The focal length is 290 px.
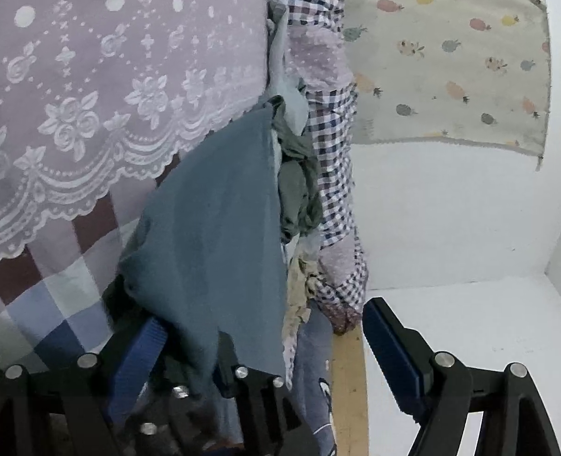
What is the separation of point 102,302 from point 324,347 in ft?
4.404

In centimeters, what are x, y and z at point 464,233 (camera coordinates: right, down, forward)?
(127.7, 4.4, 167.9)

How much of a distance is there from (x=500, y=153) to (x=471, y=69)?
560 mm

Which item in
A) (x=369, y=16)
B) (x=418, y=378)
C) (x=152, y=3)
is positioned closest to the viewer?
(x=418, y=378)

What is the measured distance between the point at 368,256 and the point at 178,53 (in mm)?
1837

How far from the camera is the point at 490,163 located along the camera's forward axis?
1.393m

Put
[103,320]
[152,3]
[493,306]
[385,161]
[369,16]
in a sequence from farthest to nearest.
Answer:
[493,306] > [385,161] > [369,16] > [103,320] > [152,3]

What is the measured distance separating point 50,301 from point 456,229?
2.040 metres

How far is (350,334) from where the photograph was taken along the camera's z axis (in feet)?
5.283

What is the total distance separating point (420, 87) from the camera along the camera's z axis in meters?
1.228

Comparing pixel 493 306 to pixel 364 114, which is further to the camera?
pixel 493 306

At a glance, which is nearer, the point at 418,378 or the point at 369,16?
the point at 418,378

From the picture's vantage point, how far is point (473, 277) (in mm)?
1878

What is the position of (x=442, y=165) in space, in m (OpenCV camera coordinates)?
(0.953, -0.358, 1.447)

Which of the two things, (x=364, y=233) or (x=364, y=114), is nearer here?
(x=364, y=114)

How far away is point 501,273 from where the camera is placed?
184.1 cm

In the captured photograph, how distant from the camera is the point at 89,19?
0.233ft

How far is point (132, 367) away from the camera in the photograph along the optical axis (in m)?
0.075

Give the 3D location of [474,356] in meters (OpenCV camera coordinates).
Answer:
(1.278, 0.832, 1.402)

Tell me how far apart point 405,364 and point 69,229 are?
135 mm

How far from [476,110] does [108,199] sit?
1.767 meters

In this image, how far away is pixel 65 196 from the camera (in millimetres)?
91

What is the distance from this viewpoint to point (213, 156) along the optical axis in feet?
0.566
